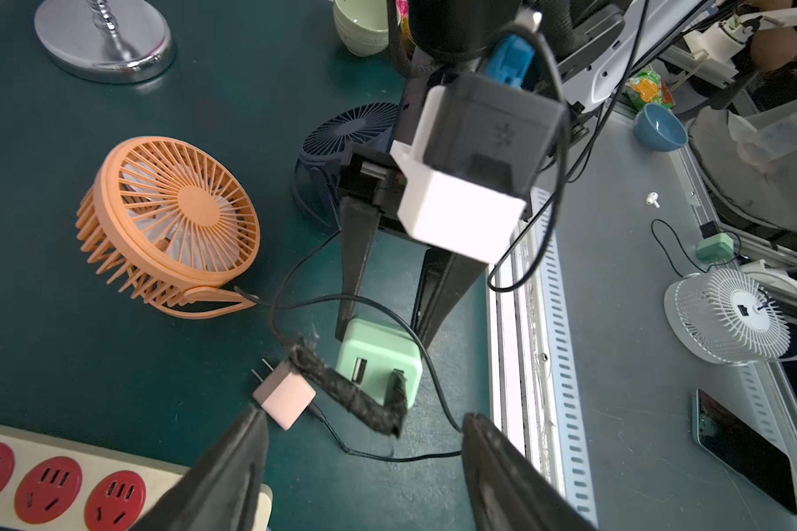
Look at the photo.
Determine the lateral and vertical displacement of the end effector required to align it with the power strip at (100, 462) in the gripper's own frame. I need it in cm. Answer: left by 19.7 cm, down by 13.9 cm
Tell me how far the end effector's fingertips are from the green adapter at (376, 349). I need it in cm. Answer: 5.0 cm
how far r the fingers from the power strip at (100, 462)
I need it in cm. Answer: 25.2 cm
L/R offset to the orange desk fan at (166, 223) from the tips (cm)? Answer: left by 15.1 cm
